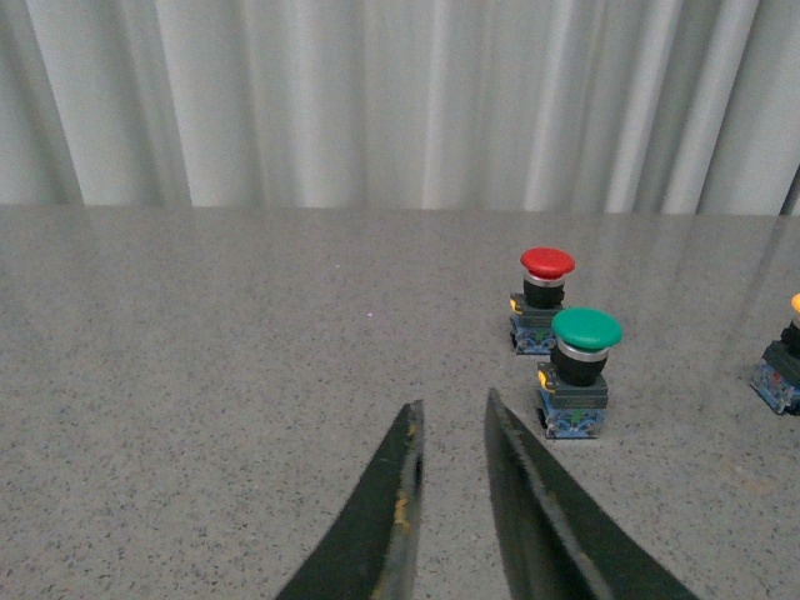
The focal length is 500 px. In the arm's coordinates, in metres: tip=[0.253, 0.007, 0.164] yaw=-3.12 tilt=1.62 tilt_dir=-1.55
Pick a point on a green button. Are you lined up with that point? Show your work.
Green button: pixel (580, 388)
Going straight down, the gripper lands: below the image
Error right in the image ≈ 0.098 m
Error up in the image ≈ 0.155 m
Image right, in the arm's axes = (cos(yaw), sin(yaw)) = (cos(-3.12), sin(-3.12)) = (-1.000, -0.022)
Image up, in the arm's axes = (-sin(yaw), cos(yaw)) = (0.022, -1.000)
Move = error right · image right + error up · image up = 0.098 · (-1.000, -0.022) + 0.155 · (0.022, -1.000) = (-0.095, -0.157) m
New position = tip + move = (0.253, 0.007) + (-0.095, -0.157) = (0.158, -0.150) m
Length of the move = √((-0.095)² + (-0.157)²) = 0.184 m
Lined up (within 0.02 m)? 0.184 ≥ 0.02, so no
